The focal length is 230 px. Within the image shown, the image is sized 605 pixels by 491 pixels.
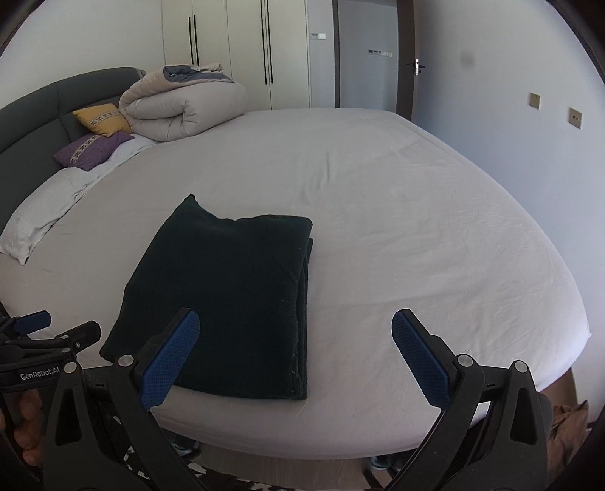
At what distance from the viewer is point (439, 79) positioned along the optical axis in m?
1.39

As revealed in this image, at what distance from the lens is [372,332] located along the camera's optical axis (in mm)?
202

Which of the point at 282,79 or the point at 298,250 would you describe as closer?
the point at 298,250

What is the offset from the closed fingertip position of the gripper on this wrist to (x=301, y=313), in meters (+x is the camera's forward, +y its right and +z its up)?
(0.051, 0.003, -0.018)

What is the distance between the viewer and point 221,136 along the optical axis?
0.87m

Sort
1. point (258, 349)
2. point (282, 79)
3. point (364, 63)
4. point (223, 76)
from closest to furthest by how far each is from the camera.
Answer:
point (258, 349) < point (223, 76) < point (282, 79) < point (364, 63)

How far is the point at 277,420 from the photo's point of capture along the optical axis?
0.470ft

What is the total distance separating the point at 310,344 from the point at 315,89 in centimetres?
255.7

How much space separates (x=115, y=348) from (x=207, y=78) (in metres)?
1.39

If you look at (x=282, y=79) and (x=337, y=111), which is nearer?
(x=337, y=111)

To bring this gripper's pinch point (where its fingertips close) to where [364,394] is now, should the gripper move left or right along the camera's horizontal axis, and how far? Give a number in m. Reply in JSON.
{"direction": "right", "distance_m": 0.054}

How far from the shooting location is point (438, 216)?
0.34 meters

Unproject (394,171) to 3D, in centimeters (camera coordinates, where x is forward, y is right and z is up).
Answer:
(49.5, 22.8, 16.9)

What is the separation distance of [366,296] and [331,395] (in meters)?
0.11

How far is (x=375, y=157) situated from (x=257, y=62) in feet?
6.82

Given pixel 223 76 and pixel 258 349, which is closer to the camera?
pixel 258 349

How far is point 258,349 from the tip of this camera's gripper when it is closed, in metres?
0.06

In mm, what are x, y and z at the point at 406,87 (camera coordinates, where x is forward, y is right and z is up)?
(1816, 1131, 1609)

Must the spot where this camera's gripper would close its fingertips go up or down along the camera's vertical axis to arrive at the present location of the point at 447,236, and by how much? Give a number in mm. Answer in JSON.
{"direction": "up", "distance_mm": 48}

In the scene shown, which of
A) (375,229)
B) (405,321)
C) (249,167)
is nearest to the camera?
(405,321)

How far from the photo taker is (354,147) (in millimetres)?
645

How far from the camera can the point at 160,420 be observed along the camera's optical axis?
134mm

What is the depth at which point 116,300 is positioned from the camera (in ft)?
0.78

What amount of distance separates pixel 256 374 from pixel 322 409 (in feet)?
0.20

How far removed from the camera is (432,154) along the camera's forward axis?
59.0 centimetres

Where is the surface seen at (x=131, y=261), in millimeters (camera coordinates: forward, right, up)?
(298, -253, -26)

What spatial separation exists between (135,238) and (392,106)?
13.294 ft
